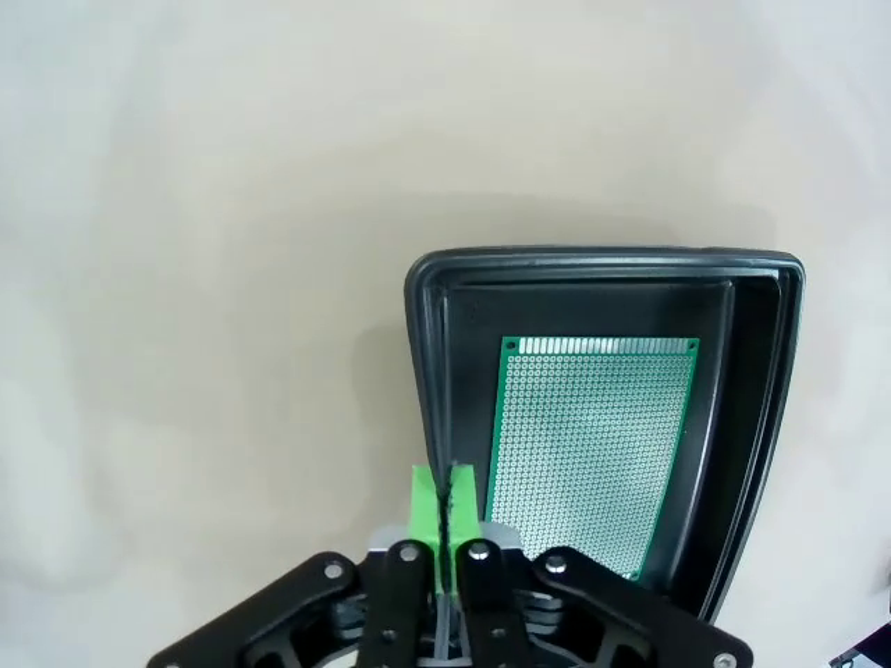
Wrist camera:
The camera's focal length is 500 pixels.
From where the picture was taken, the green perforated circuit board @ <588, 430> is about 16.8 centimetres away.
